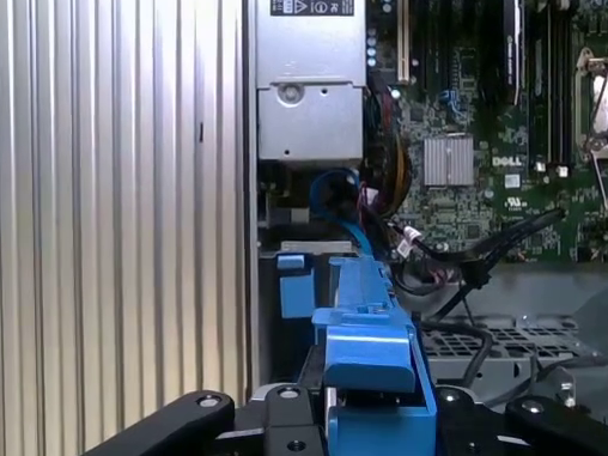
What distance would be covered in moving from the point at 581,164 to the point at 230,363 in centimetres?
37.5

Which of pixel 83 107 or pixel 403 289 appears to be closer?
pixel 403 289

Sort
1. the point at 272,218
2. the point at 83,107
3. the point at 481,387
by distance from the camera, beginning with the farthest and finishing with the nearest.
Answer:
the point at 83,107
the point at 481,387
the point at 272,218

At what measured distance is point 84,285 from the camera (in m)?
0.46

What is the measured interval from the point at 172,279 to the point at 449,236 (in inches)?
10.36

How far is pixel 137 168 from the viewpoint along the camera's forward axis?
456mm

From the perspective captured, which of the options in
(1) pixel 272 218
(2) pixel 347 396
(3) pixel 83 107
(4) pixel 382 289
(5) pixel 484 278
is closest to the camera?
(2) pixel 347 396

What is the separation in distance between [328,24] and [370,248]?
0.501 feet

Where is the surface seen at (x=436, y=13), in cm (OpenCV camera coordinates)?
(11.7, -19.0, 40.9)

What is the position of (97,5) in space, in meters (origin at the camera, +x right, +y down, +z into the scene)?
(-0.197, -0.212, 0.449)

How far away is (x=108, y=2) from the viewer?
1.470 feet

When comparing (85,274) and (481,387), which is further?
(85,274)

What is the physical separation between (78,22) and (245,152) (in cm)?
29.1

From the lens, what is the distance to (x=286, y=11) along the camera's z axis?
27.7 centimetres

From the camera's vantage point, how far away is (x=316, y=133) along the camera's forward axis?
0.28m

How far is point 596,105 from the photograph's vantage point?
408 millimetres

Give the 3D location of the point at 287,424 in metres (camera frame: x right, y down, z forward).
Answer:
(-0.003, 0.040, 0.098)

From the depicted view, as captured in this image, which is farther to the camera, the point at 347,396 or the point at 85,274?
the point at 85,274

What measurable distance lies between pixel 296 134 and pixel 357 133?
0.120ft

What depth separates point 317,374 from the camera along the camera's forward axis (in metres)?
0.13

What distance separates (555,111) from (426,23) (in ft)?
0.45

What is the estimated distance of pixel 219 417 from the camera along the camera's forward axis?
0.340ft

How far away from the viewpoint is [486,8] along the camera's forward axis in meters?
0.39
